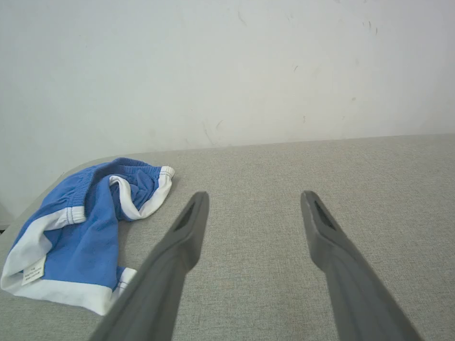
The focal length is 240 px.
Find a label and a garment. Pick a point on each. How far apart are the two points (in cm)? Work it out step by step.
Label: pixel (33, 272), depth ≈ 24.3 cm
Garment: pixel (65, 244), depth ≈ 26.4 cm
Difference across the image ≈ 3.2 cm
Depth difference = 26.4 − 24.3 = 2.1 cm
Total distance = √(difference across the image² + depth difference²) = √(3.2² + 2.1²) = 3.8 cm
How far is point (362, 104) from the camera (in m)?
0.620
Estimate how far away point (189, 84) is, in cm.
57.0
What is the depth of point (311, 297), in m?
0.221
